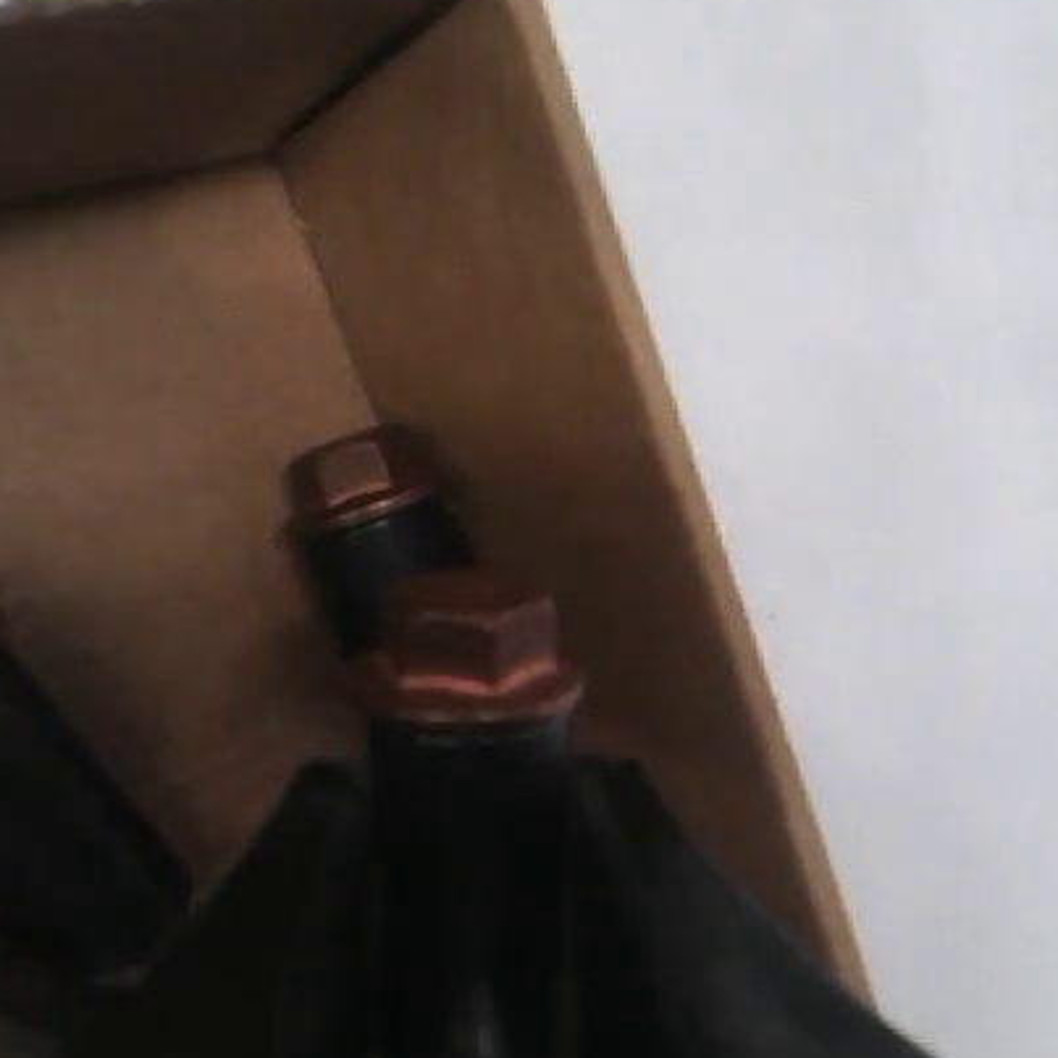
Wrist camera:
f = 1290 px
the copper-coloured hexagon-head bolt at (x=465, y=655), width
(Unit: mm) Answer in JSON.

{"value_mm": 15}

